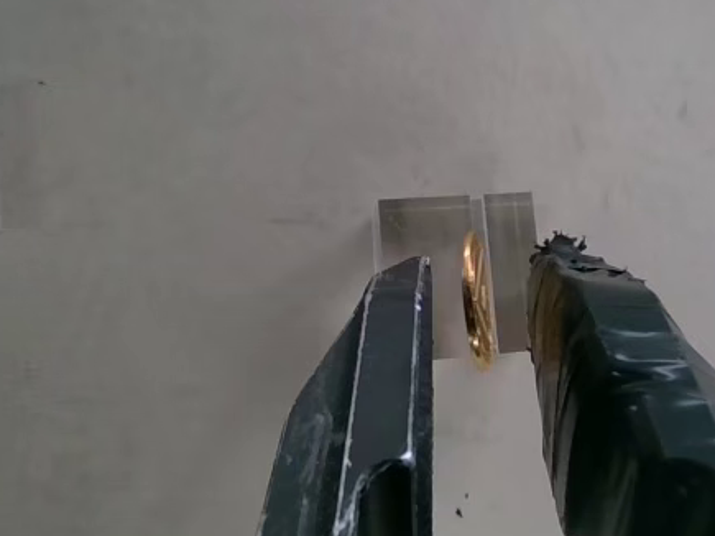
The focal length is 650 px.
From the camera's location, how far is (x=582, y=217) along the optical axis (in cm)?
13.8

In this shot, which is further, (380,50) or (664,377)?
(380,50)

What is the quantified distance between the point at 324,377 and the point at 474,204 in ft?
0.215

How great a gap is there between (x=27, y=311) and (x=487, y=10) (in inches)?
4.43

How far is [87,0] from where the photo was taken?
132mm

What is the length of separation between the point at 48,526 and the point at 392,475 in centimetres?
8.5

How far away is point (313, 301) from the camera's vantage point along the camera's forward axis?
12.9 cm

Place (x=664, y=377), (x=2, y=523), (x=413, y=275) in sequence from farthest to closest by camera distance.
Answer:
1. (x=2, y=523)
2. (x=413, y=275)
3. (x=664, y=377)

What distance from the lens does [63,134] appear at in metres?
0.128

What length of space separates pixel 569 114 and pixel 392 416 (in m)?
0.099

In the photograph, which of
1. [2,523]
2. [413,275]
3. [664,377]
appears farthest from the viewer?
[2,523]

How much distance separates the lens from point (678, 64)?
0.474ft

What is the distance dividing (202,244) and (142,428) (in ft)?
0.116

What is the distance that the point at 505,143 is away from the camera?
13.8cm

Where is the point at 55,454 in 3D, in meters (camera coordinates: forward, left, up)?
(0.122, 0.053, -0.033)

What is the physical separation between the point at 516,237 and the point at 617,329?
59mm

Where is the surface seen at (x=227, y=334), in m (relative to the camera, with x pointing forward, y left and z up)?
(0.126, 0.024, -0.013)

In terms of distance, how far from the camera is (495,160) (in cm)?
13.7

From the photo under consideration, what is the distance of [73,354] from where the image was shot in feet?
0.407

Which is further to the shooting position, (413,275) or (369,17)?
(369,17)

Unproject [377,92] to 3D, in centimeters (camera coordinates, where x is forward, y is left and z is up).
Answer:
(13.6, -0.4, 3.7)

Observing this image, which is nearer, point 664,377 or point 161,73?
point 664,377

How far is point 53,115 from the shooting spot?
5.05 inches
